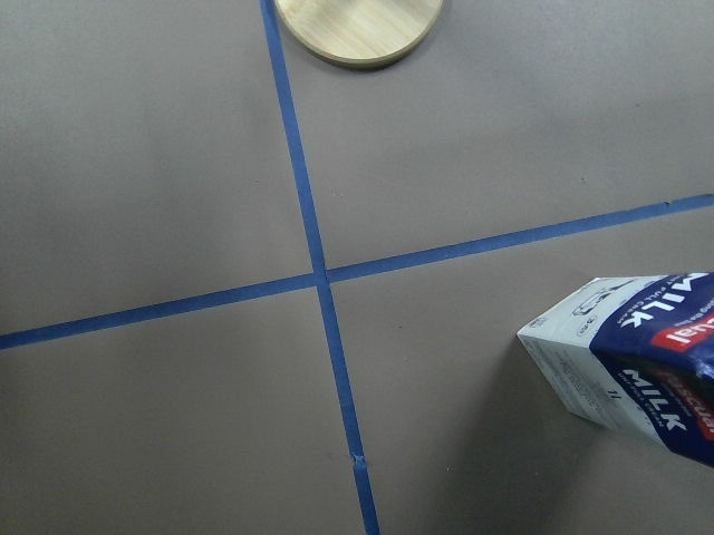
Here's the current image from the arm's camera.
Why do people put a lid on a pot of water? A lid traps heat, so the water boils faster.
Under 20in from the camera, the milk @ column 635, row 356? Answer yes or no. Yes.
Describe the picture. A milk carton and a partly visible round wooden object are on a grey-brown surface marked with crossing blue tape lines.
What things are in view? A milk carton, blue tape lines, a round wooden object
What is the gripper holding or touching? No gripper is clearly visible
